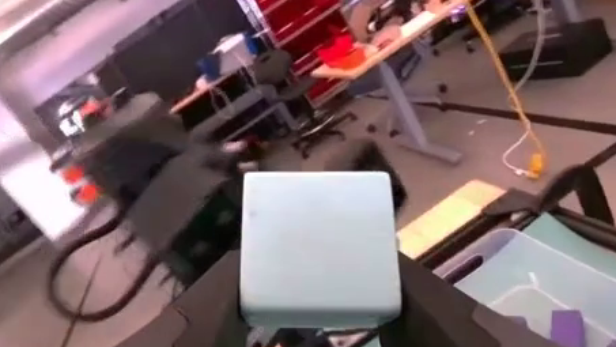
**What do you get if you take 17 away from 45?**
Taking 17 away from 45 leaves 28.

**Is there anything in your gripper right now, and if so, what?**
Yes, I'm holding a pale mint block.

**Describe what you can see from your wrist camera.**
A pale mint block is held up close to the camera, with a tilted view of a workshop-like room behind it, including desks, a chair, red shelving, a yellow cable and a clear container at the lower right.

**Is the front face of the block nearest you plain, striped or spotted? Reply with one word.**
Plain

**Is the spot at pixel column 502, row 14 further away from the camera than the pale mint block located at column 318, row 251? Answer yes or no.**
Yes.

